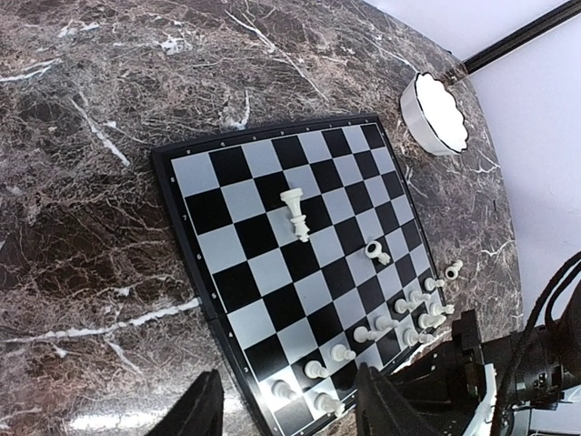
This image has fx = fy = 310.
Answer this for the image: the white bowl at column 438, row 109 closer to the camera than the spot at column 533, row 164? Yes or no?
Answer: yes
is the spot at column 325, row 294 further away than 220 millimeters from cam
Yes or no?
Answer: yes
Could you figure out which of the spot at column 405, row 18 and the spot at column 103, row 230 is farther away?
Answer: The spot at column 405, row 18, I'd say.
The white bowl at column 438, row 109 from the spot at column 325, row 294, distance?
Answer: Roughly 395 millimeters in a straight line.
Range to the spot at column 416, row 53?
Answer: The depth is 529 millimeters.
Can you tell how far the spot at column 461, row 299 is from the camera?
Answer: Close to 416 millimeters.
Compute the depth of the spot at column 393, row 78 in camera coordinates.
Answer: 451 millimeters.
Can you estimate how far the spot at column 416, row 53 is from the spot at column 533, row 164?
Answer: roughly 398 millimeters
